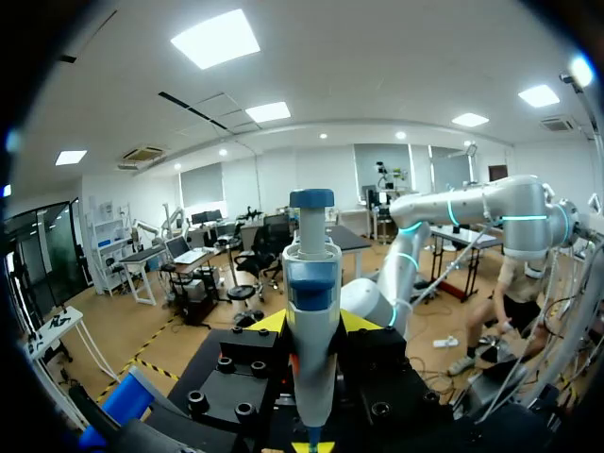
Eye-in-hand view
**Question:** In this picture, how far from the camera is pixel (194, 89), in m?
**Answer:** About 1.46 m.

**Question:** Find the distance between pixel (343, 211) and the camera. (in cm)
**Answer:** About 494 cm.

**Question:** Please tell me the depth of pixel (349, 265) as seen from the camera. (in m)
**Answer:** About 3.35 m.

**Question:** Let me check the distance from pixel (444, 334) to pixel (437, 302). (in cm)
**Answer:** About 58 cm.

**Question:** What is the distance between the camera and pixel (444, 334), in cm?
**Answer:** About 136 cm.

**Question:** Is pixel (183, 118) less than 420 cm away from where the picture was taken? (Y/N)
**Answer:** Y.

